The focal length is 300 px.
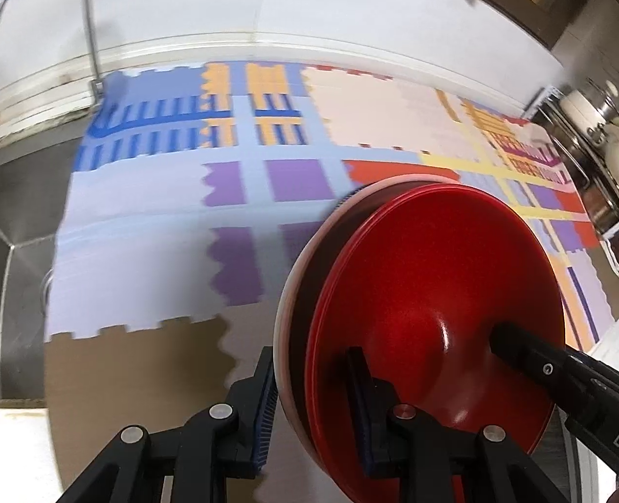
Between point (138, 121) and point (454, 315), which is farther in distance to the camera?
point (138, 121)

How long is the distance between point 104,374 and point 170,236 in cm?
12.5

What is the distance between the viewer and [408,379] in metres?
0.13

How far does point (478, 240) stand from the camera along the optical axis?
4.56 inches

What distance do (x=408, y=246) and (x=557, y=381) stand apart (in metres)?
0.08

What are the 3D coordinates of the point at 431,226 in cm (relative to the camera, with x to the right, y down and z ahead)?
(4.9, -1.1, 11.5)

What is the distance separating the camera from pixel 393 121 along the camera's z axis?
412 millimetres

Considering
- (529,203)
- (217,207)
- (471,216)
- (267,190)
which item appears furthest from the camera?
(529,203)

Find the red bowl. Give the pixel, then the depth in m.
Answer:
(433, 300), 0.132 m

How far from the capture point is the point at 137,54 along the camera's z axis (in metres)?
0.33

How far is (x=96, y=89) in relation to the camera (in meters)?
0.27

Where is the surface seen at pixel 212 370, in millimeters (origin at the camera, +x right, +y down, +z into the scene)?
(-68, 81, 190)

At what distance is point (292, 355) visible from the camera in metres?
0.08

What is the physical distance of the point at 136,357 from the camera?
0.18 m

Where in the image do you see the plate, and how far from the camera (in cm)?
[303, 306], 8.4 cm

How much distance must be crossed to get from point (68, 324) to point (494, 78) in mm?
860

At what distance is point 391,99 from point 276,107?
8.21 inches

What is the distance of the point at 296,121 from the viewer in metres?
0.35
